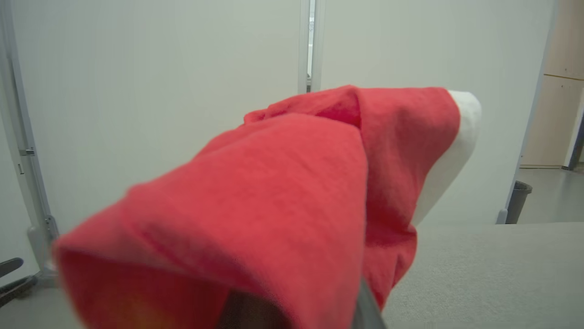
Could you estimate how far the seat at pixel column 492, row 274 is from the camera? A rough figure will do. 377 mm
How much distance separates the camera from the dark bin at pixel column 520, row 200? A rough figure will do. 1054 mm
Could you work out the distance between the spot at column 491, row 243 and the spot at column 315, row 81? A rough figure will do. 689 mm
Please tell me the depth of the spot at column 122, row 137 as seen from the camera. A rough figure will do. 791 mm
